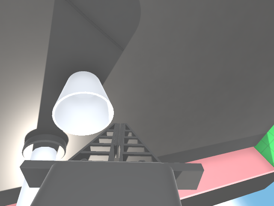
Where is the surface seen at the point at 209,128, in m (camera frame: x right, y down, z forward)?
(0.245, 0.085, 0.525)

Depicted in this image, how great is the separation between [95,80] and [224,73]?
31.2cm

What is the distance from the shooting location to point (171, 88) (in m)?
0.37

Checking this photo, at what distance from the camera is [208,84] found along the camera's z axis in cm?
39.5

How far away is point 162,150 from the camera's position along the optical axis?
53.2cm

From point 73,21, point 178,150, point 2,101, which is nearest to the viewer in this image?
point 73,21

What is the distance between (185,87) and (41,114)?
0.33 meters

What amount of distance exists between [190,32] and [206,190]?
561 millimetres

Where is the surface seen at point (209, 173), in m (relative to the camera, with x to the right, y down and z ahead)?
(0.288, 0.282, 0.627)

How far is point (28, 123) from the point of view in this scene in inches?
12.87

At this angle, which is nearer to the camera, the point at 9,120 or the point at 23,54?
the point at 23,54

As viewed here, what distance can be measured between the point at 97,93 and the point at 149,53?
0.452 feet

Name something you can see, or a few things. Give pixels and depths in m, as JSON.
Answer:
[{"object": "cup", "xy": [82, 106], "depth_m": 0.306}]

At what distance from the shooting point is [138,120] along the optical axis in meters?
0.41

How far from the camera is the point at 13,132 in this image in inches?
13.03

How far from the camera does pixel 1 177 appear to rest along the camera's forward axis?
0.41 meters

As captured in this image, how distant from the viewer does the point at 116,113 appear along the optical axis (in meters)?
0.37

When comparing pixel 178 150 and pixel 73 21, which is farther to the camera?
pixel 178 150
